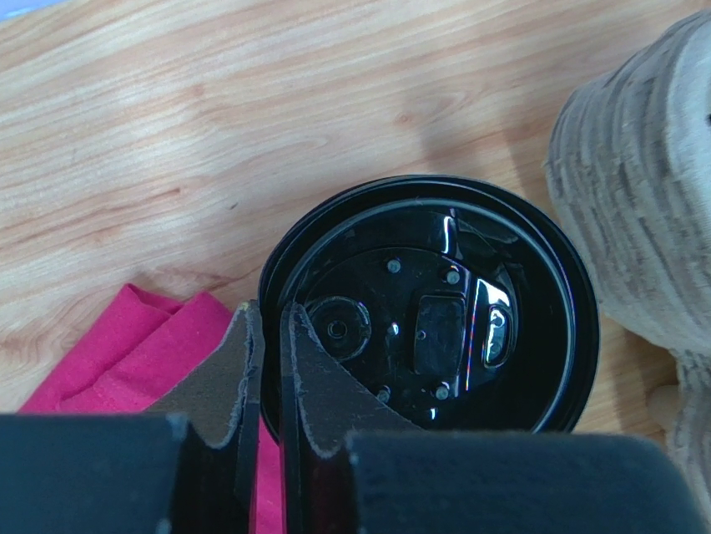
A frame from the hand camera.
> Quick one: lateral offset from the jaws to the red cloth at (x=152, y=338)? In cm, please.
4.6 centimetres to the left
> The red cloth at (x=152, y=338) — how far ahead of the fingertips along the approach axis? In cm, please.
2.3 centimetres
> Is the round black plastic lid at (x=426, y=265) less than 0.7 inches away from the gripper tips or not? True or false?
false
